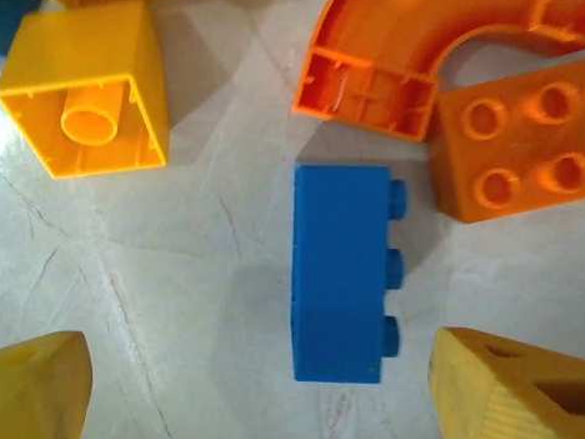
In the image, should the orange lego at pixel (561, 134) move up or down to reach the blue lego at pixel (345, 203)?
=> down
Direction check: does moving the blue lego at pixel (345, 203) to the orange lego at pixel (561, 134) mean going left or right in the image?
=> right
